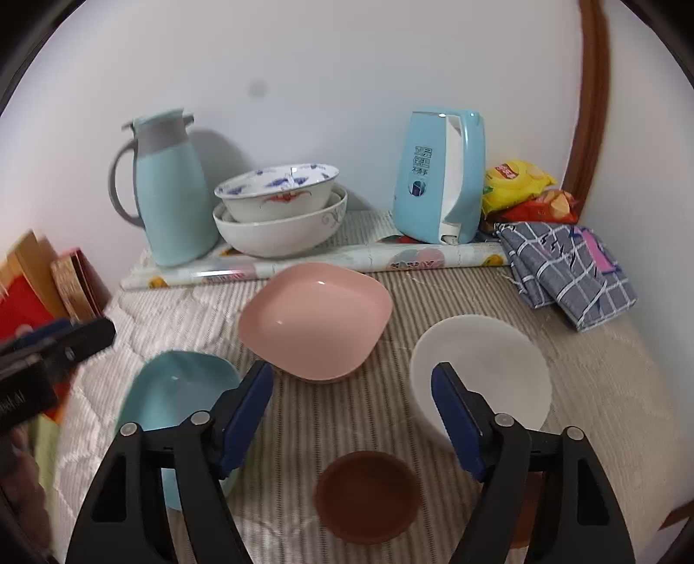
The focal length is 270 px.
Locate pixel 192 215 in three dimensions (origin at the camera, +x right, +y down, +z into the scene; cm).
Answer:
(-24.0, -12.0, 33.7)

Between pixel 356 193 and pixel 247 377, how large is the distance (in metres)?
0.437

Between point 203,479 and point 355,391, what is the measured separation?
0.193 meters

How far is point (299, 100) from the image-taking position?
13.50 inches

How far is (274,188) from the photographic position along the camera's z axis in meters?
0.413

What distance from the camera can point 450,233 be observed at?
0.357m

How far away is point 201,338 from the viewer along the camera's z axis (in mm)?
270

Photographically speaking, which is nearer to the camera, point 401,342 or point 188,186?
point 401,342

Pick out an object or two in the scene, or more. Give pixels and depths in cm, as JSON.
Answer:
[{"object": "white bowl", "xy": [482, 368], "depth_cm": 22.2}, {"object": "folded checked cloth", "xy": [568, 269], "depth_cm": 30.2}, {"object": "pink square plate", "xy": [315, 319], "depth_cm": 29.5}, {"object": "small brown dish", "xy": [367, 495], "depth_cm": 15.7}]

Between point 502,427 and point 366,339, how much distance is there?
0.688 ft

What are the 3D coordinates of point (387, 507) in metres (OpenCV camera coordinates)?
(0.025, 0.153, 0.147)

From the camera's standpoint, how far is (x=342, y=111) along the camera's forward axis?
0.365 meters

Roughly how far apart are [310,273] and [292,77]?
1.063 feet

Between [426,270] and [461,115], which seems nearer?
[461,115]

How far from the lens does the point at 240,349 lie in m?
0.263

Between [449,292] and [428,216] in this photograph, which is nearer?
[449,292]

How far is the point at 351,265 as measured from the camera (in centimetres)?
33.4

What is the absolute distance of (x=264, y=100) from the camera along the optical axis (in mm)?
331
